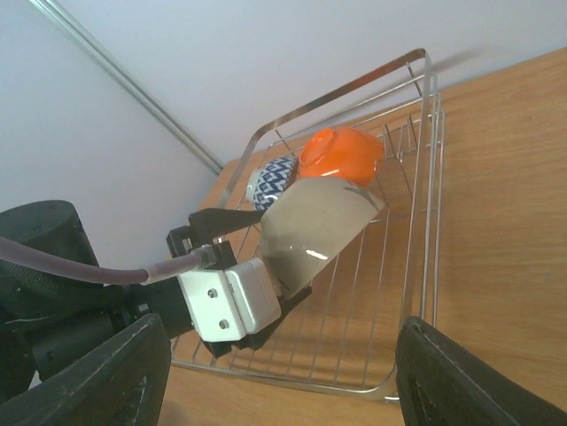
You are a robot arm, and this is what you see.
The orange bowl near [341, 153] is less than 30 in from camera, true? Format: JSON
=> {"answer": true}
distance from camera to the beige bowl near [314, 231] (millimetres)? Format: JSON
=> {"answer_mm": 257}
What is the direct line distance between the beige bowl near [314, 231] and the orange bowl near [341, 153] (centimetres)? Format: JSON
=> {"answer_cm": 15.8}
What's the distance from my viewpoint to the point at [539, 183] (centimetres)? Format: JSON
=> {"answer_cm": 33.7}
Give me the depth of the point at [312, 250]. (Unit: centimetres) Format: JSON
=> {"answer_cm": 25.5}
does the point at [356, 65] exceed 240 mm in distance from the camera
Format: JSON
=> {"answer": true}
